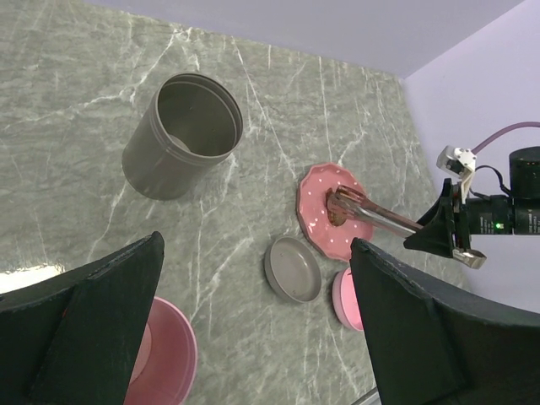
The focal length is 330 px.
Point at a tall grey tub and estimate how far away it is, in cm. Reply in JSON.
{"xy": [188, 131], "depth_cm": 47.5}
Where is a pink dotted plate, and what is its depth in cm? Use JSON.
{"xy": [332, 240], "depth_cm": 62.5}
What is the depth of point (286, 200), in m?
0.600
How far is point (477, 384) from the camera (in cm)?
6.2
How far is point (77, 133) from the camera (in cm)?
43.0
